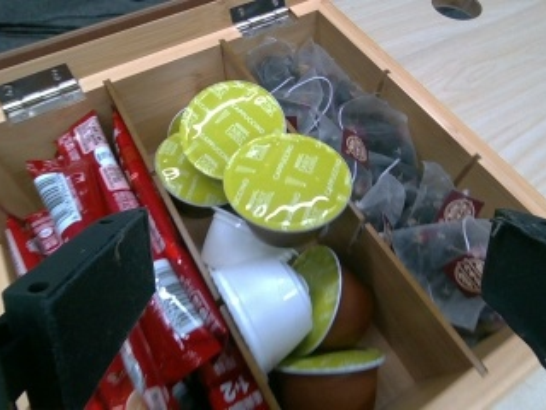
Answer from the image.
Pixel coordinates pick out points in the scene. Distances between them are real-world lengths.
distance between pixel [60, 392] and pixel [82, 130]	0.17 m.
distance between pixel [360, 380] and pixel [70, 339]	0.12 m.
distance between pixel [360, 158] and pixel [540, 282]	0.13 m.
